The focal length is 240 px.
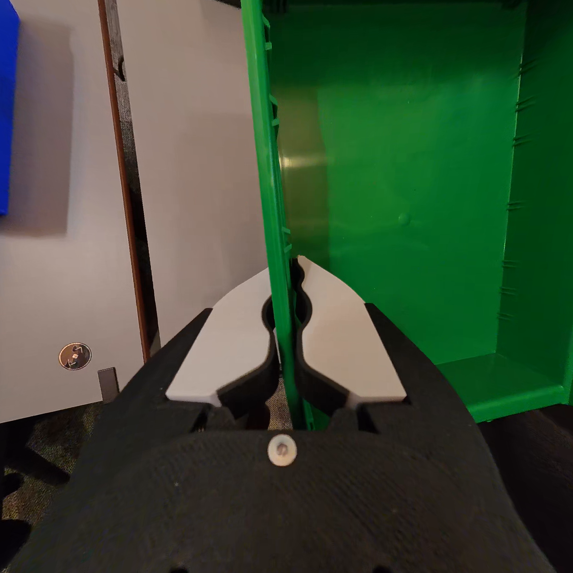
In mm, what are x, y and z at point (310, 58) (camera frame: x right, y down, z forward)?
(15, -143, 151)

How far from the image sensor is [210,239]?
35.8 centimetres

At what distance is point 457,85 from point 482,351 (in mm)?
207

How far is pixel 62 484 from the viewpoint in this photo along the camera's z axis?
76.0 centimetres

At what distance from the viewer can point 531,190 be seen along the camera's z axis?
0.171m

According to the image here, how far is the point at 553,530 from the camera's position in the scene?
307mm

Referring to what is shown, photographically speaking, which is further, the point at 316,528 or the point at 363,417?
the point at 363,417

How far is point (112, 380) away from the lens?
1.034 feet

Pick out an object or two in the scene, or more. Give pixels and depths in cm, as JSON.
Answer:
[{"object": "green plastic bin", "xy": [403, 186], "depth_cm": 17.3}, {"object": "round disc", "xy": [74, 356], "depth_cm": 30.8}]

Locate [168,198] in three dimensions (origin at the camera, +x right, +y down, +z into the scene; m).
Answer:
(-0.170, -0.126, 0.345)

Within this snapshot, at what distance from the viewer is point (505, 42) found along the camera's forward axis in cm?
16.1

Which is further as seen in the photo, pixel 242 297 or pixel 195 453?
pixel 242 297

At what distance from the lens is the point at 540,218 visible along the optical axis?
0.557ft

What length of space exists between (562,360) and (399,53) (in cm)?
24.0

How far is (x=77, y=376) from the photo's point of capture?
307 millimetres

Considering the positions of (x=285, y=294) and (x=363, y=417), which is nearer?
(x=363, y=417)

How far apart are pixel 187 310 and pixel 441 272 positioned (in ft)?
1.015

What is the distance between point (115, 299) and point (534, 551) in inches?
15.52
